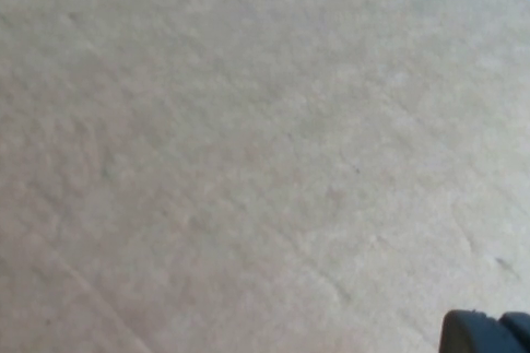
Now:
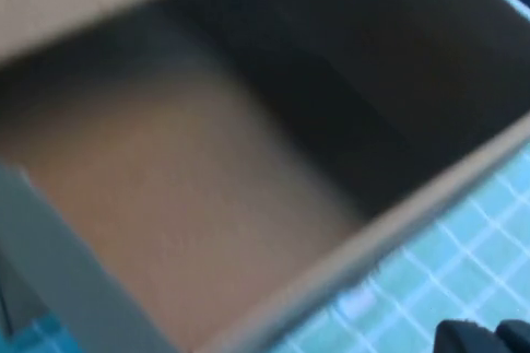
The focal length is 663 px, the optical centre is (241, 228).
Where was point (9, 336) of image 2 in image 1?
out of view
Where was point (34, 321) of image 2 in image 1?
out of view
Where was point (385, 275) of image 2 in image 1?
out of view
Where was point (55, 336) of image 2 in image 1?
out of view
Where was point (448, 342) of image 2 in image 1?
on the gripper
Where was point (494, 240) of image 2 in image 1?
out of view
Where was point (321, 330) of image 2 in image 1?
out of view
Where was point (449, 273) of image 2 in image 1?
out of view
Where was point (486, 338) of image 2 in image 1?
on the gripper
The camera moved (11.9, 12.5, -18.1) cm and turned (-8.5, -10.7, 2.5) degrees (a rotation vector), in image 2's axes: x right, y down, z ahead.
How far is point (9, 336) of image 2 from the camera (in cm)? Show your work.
Match in image 1: out of view, so can't triangulate
Depth ≈ 48.3 cm
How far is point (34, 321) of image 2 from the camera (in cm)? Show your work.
Match in image 1: out of view, so can't triangulate
Depth ≈ 49.4 cm
